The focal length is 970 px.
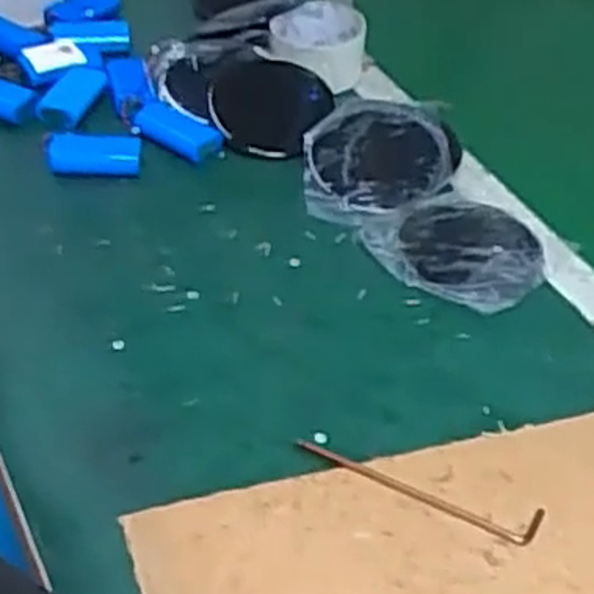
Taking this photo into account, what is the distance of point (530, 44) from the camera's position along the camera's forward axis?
1279mm

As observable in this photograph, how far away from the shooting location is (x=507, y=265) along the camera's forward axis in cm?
70.2

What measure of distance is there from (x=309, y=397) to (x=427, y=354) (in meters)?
0.088

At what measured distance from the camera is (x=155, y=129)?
0.786 metres

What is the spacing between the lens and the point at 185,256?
0.701 meters

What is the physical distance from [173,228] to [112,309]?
0.102 meters

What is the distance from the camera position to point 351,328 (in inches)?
25.33

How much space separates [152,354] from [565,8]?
82.5 centimetres

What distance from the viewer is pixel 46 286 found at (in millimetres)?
662

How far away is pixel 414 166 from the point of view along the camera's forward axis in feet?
2.502

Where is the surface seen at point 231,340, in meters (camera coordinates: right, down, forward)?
(-0.044, 0.030, 0.637)

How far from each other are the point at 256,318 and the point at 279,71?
0.287 meters

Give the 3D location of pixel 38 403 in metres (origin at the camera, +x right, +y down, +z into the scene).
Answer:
(-0.158, 0.065, 0.583)

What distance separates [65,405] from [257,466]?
128mm

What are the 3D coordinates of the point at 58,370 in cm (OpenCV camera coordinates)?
(-15.0, 4.7, 60.3)

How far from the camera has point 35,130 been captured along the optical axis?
0.796 metres

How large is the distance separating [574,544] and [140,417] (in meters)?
0.259

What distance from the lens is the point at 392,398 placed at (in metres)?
0.598
